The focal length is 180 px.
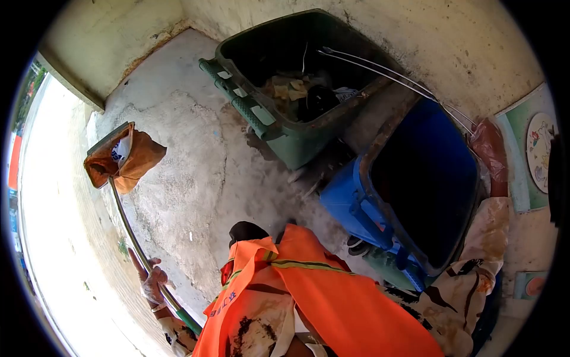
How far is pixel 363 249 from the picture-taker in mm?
1304

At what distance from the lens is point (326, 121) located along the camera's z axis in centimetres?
49.3

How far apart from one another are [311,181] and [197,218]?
1051 millimetres

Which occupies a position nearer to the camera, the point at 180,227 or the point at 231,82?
the point at 231,82

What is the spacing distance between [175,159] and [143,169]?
31.98 inches

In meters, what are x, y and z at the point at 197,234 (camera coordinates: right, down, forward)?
(-0.744, 0.463, 1.383)

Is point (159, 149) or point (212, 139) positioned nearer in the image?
point (159, 149)

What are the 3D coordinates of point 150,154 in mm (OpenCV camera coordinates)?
(-689, -132, 741)

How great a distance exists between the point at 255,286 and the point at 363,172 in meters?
0.383

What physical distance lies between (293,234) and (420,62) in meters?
0.927

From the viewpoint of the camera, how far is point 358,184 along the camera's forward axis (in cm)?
47.7

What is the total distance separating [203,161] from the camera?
1500 mm

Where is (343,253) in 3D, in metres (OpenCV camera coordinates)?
(0.508, 0.638, 1.458)

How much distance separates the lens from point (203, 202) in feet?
4.684

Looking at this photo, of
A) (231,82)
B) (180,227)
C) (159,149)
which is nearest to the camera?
(231,82)

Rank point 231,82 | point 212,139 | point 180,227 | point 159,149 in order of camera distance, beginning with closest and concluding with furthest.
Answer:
1. point 231,82
2. point 159,149
3. point 180,227
4. point 212,139

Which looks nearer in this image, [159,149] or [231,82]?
[231,82]

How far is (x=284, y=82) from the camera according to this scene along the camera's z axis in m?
0.950

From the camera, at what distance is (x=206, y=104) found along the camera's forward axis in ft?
5.339

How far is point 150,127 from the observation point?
4.928 feet

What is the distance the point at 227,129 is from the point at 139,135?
0.955 meters

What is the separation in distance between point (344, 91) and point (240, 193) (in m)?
1.093

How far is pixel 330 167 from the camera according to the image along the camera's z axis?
5.452 feet
